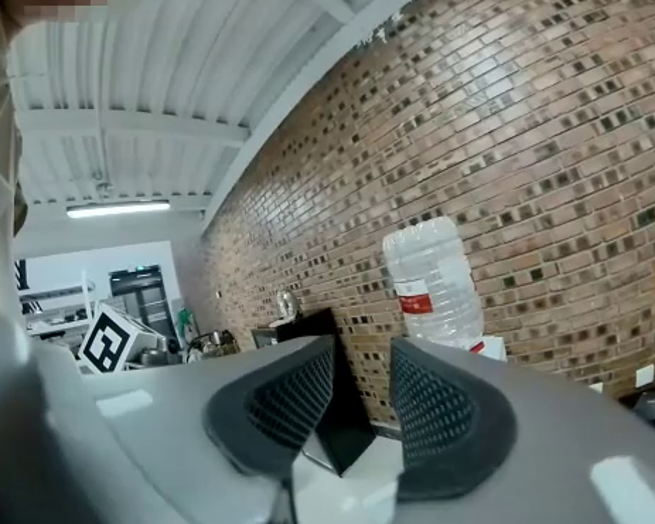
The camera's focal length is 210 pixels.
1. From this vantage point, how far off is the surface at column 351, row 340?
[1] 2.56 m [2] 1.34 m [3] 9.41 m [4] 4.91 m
[2] 1.34 m
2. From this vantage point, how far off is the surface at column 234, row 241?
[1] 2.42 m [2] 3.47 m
[1] 2.42 m
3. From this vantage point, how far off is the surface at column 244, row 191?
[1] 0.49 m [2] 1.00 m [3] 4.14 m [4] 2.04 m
[4] 2.04 m
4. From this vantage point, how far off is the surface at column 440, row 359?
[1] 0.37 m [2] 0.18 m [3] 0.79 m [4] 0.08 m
[4] 0.08 m
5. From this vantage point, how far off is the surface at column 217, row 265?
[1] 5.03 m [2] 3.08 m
[2] 3.08 m
